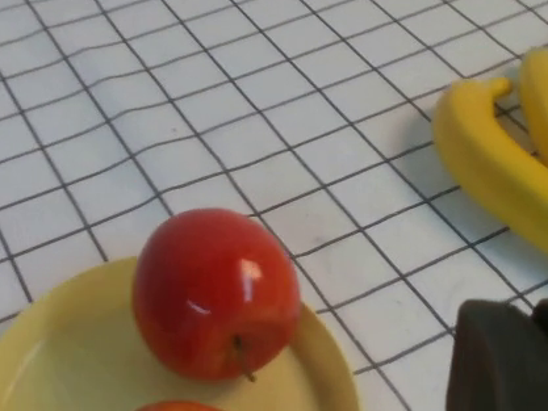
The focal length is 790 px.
Q: If the image were flipped so that left becomes right, which side of the banana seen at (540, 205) would the apple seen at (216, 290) be on, left or right?
A: Right
Q: To slide the banana toward the apple, which way do I push it, right or left, from the camera's view?
A: Left
Q: If you kept only the pixel columns with index above width / 2, would the part of the yellow plate seen at (72, 367) still be visible?
A: No
Q: Sweeping sideways from the photo's centre, which direction gets you to the edge without ever passing the yellow plate seen at (72, 367), right or left?
A: Right
